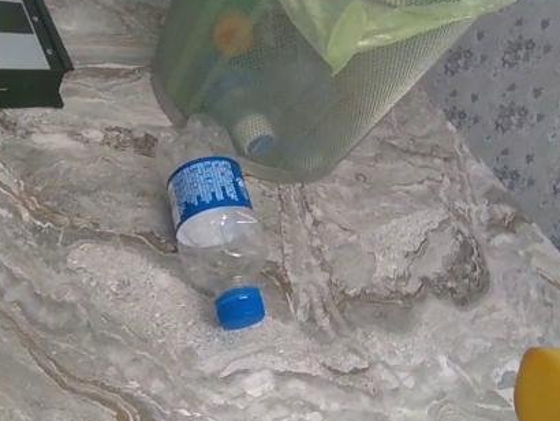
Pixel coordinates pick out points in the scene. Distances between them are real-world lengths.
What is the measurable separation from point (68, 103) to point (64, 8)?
0.134 meters

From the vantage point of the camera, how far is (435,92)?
0.829 meters

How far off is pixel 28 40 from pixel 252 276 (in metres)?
0.243

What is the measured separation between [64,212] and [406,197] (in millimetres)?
346

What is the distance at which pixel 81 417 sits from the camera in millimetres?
287

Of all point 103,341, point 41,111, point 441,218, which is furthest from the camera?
point 441,218

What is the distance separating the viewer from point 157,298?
0.353m

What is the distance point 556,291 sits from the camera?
58.7cm

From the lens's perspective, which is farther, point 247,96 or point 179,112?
point 179,112

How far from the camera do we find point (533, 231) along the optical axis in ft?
2.113

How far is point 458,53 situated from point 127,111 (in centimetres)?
54.1

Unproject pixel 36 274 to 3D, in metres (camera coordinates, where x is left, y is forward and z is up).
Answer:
(0.151, 0.322, -0.039)

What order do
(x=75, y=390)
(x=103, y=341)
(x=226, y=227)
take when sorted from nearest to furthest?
(x=75, y=390) → (x=103, y=341) → (x=226, y=227)

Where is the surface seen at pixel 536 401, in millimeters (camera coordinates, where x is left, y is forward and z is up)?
(-42, 93, -31)

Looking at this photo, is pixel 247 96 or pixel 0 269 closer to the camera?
pixel 0 269

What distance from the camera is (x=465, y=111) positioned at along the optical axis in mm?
798

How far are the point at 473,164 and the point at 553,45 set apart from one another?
18.9cm

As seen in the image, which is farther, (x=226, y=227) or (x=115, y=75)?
(x=115, y=75)

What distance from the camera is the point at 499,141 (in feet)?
2.511

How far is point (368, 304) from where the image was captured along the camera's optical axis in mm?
444

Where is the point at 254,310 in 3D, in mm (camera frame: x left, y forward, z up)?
(17, 344, -63)

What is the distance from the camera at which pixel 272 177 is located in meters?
0.475

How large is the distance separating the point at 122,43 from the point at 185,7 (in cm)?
11.3
